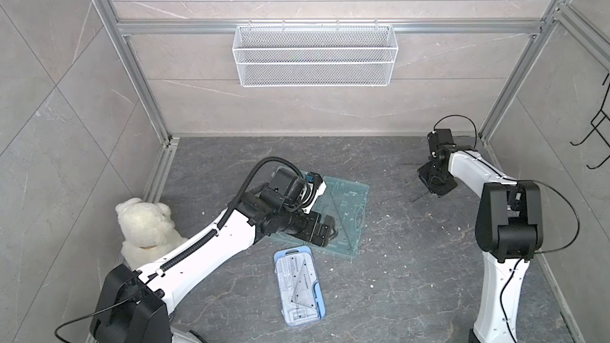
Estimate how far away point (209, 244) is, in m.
0.503
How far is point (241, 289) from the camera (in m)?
0.881
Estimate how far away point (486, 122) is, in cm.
122.1
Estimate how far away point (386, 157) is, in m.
1.171
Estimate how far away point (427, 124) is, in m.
1.246
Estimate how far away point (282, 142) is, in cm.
121.2
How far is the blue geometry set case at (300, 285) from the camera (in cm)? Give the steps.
Opposite edges: (294, 246), (305, 324)
Actual size ≈ 20.1 cm
Size in pixels = √((305 − 294)² + (324 − 246)²) = 79 px
Focal length ≈ 340 px
Depth = focal length × actual size ÷ size in pixels = 340 × 20.1 ÷ 79 = 86.5 cm
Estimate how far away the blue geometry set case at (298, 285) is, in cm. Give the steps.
Opposite edges: (277, 288), (320, 282)
Actual size ≈ 11.4 cm
Size in pixels = √((320 − 277)² + (288 − 282)²) = 43 px
Depth = focal length × actual size ÷ size in pixels = 340 × 11.4 ÷ 43 = 90.1 cm
